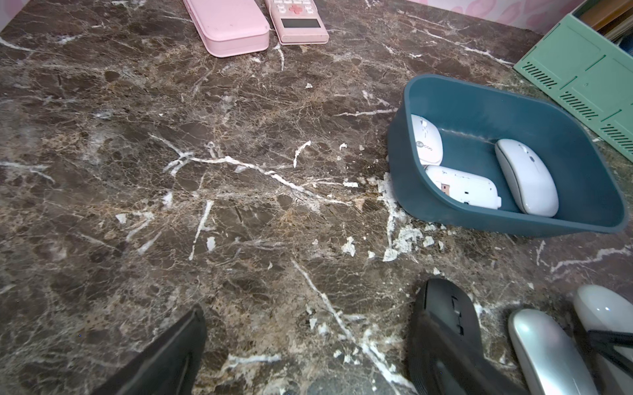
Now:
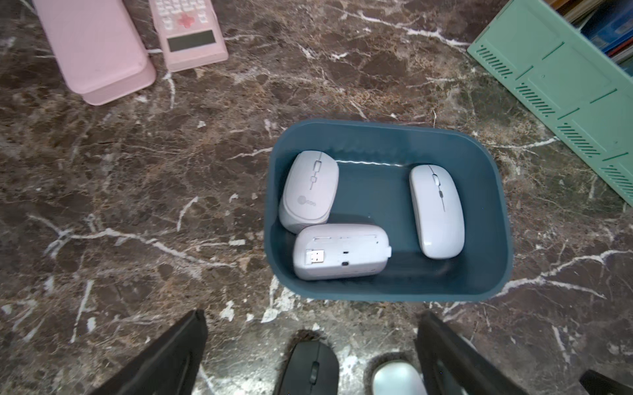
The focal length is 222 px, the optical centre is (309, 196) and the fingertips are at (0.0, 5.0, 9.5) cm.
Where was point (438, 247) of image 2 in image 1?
[538, 205]
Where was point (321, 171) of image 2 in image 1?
[428, 127]
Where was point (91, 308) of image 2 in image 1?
[210, 228]
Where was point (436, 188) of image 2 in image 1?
[526, 154]
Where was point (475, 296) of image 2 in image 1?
[602, 228]
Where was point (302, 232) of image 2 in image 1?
[429, 167]
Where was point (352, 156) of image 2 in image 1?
[444, 124]
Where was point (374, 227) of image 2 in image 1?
[484, 177]
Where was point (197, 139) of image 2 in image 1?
[306, 96]
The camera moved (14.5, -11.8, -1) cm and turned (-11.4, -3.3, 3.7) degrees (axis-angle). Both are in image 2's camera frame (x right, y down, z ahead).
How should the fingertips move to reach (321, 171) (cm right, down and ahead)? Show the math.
Match in image 1: (428, 127)
Lens distortion: small
Without the rotation = (428, 127) rotated by (11.4, 3.3, -3.7) degrees = (450, 62)
Shift in x = 450 - 321 = 129 px
Pixels from centre = 450 - 309 = 141 px
Depth = (focal length * move right - pixels from centre * move ahead) / shift = (222 * 14.5 - 141 * (-1)) / 129 = (3219 - (-141)) / 129 = 3360 / 129 = 26.0 cm
Right of the camera: about 1.5 cm
Down from the camera: about -2.8 cm
Offset = (right, down, depth) - fingertips = (1.5, -2.8, 26.0) - (0.0, 5.0, 9.5) = (1.5, -7.8, 16.5) cm
Between the fingers? no
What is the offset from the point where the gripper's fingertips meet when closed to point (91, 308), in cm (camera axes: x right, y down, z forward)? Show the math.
Match in image 1: (210, 228)
Lens distortion: small
Without the rotation = (210, 228) rotated by (11.4, 3.3, -3.7) degrees = (227, 189)
Shift in x = 227 - 91 = 136 px
Pixels from centre = 227 - 309 = -82 px
Depth = (focal length * move right - pixels from centre * move ahead) / shift = (222 * 14.5 - (-82) * (-1)) / 136 = (3219 - 82) / 136 = 3137 / 136 = 23.1 cm
Right of the camera: about -22.8 cm
Down from the camera: about 11.0 cm
Offset = (right, down, depth) - fingertips = (-22.8, 11.0, 23.1) - (0.0, 5.0, 9.5) = (-22.8, 6.0, 13.6) cm
Between the fingers? no
